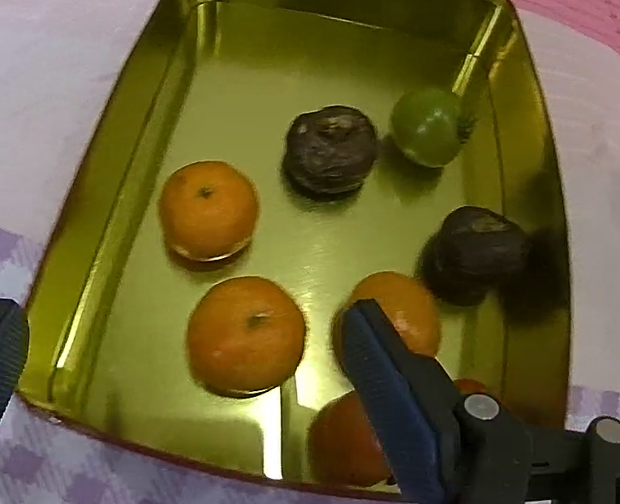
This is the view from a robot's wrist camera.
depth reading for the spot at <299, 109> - 23.4 cm
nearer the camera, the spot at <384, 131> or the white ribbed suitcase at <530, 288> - white ribbed suitcase not found
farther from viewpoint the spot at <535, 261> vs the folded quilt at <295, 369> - not in view
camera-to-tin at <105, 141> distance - 16.5 cm
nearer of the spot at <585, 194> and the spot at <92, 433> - the spot at <92, 433>
